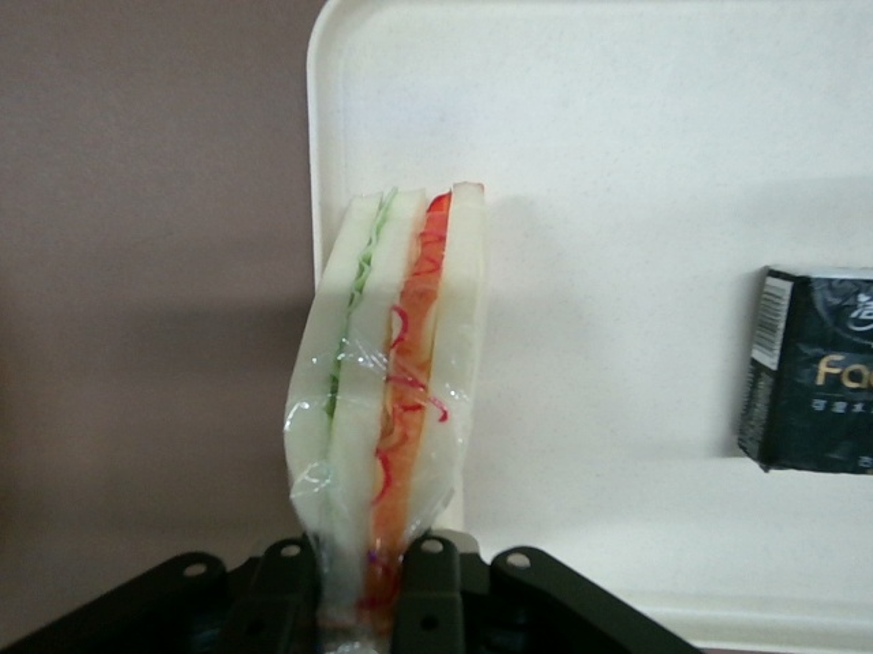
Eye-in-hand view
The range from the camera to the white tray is 7.8 in.
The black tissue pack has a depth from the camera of 7.3 in.
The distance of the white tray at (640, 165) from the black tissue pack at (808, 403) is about 4.1 in.
